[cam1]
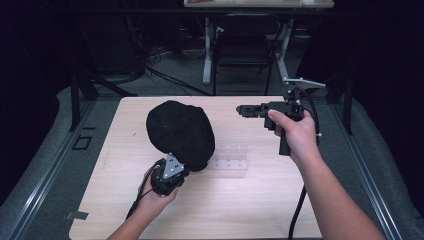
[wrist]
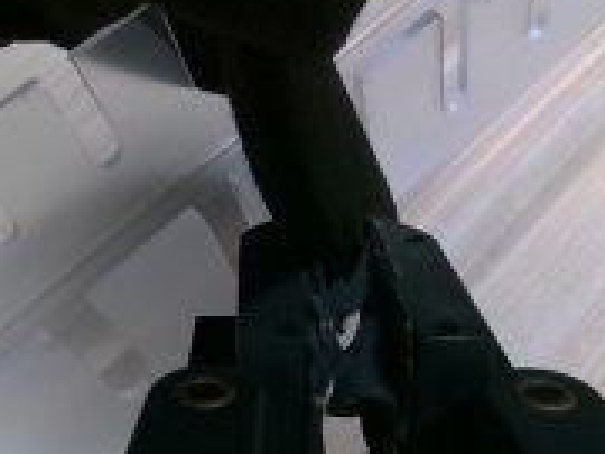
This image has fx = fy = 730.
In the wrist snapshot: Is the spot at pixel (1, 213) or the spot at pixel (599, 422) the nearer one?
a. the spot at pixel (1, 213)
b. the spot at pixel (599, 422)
b.

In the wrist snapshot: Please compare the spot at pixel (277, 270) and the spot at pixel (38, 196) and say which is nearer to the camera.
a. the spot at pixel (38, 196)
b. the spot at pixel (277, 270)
b.

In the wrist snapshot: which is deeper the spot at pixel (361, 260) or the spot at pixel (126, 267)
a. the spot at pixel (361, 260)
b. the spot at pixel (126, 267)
b.

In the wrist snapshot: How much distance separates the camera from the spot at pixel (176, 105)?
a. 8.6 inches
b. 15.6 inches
a.

